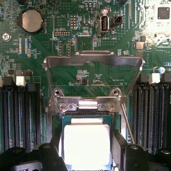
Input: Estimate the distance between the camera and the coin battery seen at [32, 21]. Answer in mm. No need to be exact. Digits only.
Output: 147
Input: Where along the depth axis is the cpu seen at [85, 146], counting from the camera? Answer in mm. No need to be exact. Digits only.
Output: 157
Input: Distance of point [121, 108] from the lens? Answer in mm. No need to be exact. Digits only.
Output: 161
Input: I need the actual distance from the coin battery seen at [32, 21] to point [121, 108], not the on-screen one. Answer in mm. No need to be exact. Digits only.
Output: 115
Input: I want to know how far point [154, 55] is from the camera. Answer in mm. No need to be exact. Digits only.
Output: 162
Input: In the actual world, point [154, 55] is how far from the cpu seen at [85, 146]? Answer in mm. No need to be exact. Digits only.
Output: 107
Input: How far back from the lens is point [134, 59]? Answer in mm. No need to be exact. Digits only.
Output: 103
